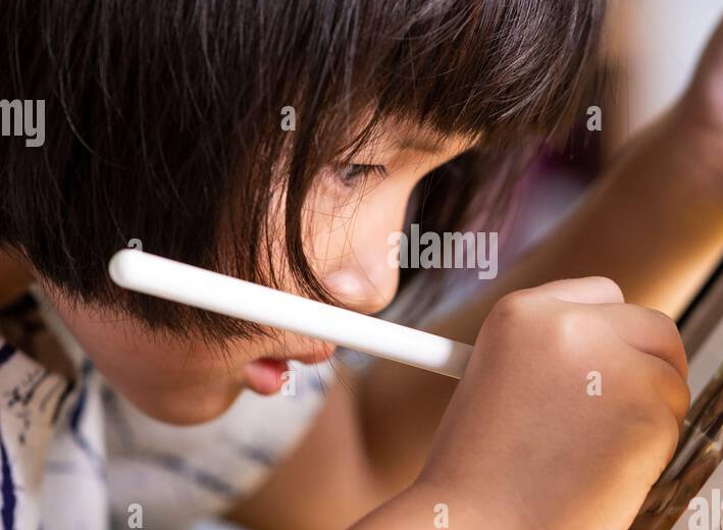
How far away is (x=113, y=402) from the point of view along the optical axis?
67 cm

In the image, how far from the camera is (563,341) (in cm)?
33

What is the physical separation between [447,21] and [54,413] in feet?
1.02

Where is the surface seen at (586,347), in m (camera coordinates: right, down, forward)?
(0.07, 0.03, 0.33)

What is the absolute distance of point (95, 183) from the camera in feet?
1.21

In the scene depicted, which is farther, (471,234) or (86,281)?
(471,234)

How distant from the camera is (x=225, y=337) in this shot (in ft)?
1.35

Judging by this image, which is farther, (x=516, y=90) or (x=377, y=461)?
(x=377, y=461)

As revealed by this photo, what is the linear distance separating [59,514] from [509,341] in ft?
1.08

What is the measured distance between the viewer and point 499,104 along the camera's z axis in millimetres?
398

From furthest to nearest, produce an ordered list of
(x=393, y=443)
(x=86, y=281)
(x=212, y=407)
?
(x=393, y=443) > (x=212, y=407) > (x=86, y=281)

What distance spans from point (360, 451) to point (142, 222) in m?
0.37

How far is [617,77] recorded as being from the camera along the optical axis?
0.63 m

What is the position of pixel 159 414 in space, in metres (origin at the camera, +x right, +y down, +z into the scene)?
(-0.09, 0.07, 0.48)

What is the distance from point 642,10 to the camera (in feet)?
4.20

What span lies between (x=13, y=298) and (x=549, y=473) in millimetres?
308

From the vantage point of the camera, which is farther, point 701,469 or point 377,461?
point 377,461

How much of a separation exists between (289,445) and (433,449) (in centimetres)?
36

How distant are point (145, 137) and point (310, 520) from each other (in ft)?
1.31

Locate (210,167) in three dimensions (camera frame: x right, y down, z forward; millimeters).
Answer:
(-49, -32, 359)

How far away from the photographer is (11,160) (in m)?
0.38

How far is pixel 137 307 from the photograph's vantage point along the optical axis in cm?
40

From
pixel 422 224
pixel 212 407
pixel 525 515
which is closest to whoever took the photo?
pixel 525 515
